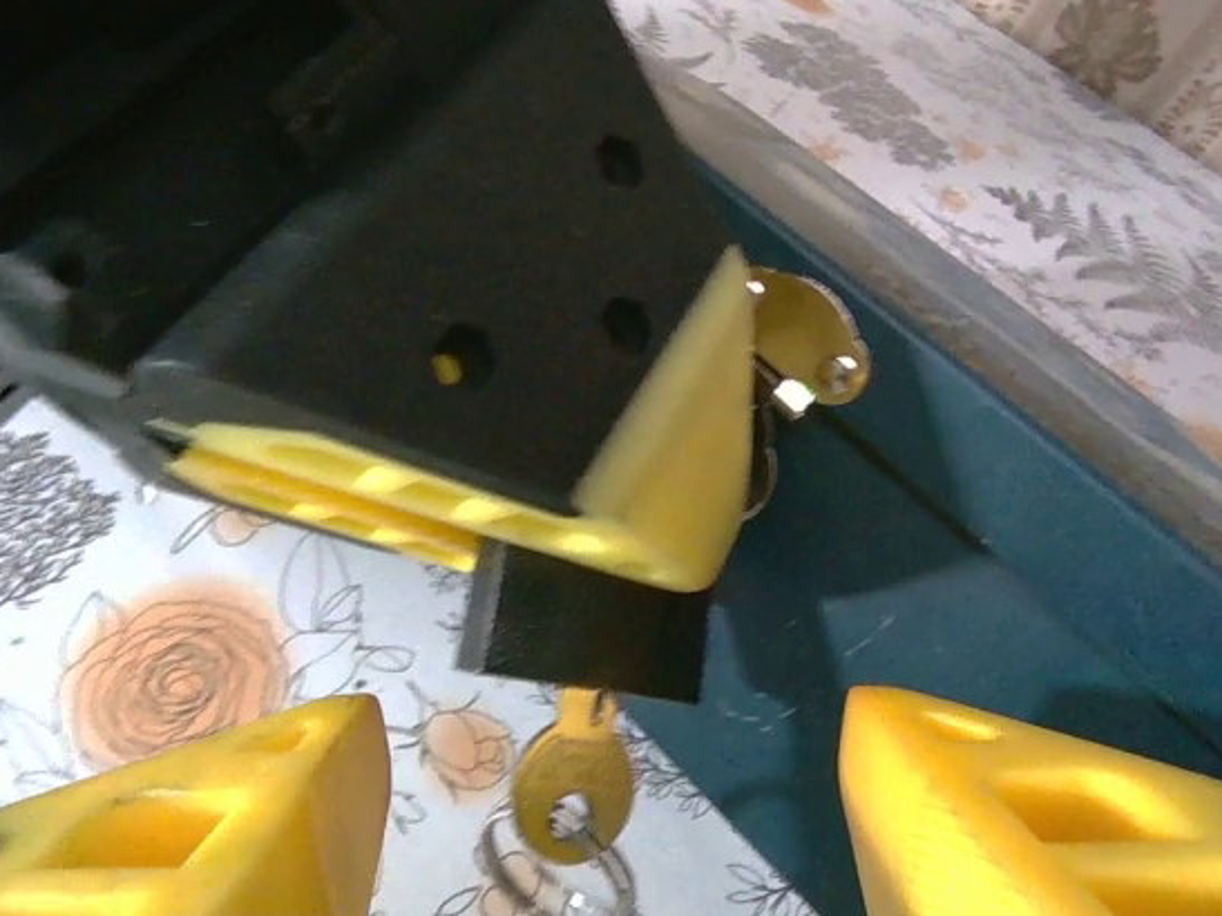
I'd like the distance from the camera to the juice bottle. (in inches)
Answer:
no juice bottle in this image
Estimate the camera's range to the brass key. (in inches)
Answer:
around 4.2 in
